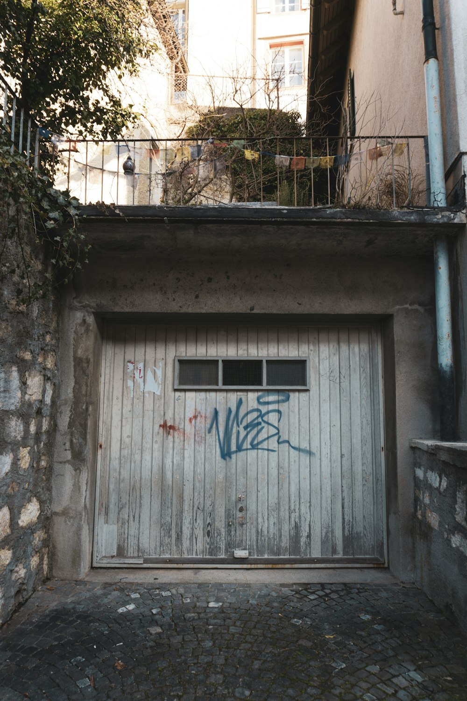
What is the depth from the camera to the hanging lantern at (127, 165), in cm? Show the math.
Edges: (128, 155), (128, 175)
Actual span parallel to the image plane ≈ 21.8 cm
Span in the image = 175 − 155 = 20 px
Focal length ≈ 440 px
Distance from the camera = focal length × actual span / span in the image = 440 × 21.8 / 20 = 479.6 cm
